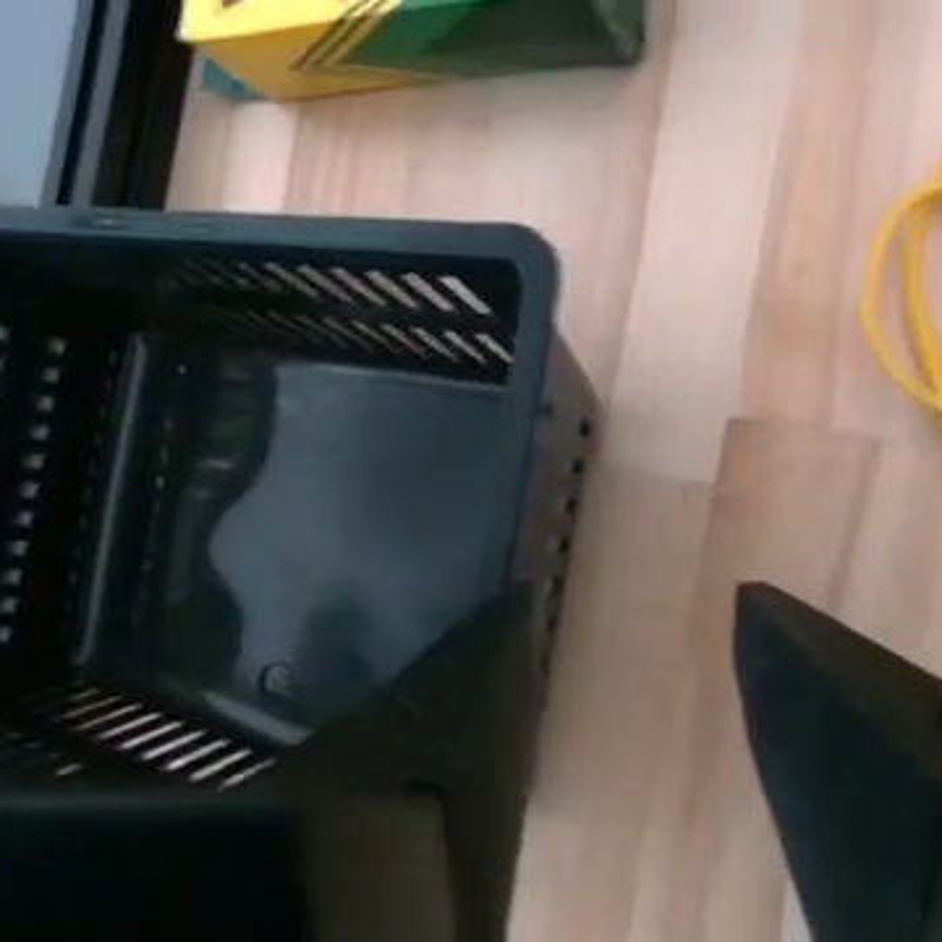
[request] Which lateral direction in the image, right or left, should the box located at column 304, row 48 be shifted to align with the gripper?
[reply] right
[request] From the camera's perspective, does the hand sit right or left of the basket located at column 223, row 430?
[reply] right
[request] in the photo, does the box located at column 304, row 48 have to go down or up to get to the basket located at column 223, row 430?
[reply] down
